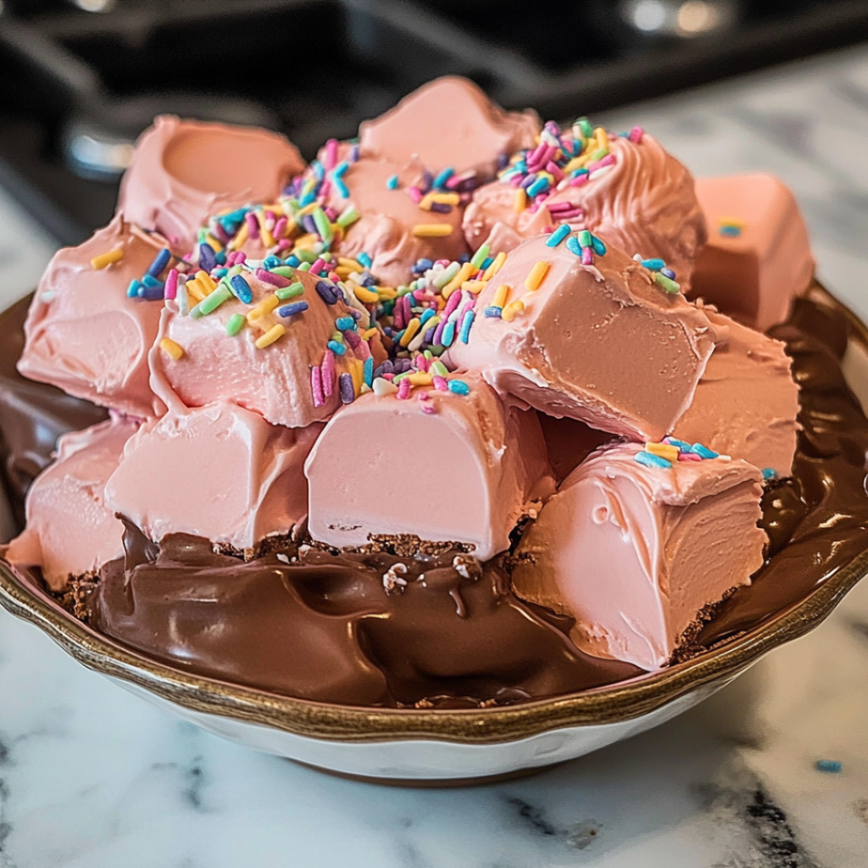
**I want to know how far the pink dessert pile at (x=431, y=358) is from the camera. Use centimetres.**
30.6 cm

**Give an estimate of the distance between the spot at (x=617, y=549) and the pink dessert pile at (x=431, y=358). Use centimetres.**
5.2 cm

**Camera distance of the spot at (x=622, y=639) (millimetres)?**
287 mm

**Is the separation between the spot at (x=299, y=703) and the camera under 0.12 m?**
nope

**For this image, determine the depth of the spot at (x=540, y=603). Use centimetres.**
29.5 cm

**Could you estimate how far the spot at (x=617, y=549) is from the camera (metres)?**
0.286 m

